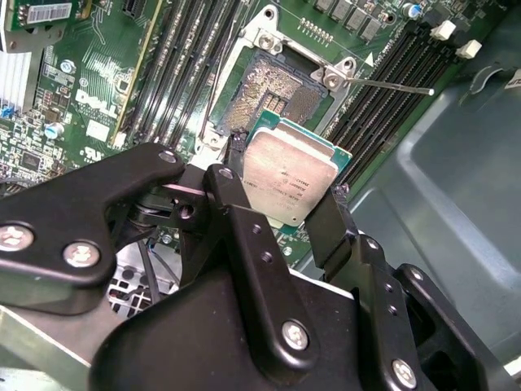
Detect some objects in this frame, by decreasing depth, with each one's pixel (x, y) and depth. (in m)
- black memory slot: [364, 159], 0.225 m
- black memory slot: [356, 126], 0.212 m
- black memory slot: [394, 98], 0.204 m
- black memory slot: [149, 96], 0.199 m
- green motherboard: [122, 75], 0.197 m
- black memory slot: [176, 63], 0.191 m
- black memory slot: [203, 36], 0.185 m

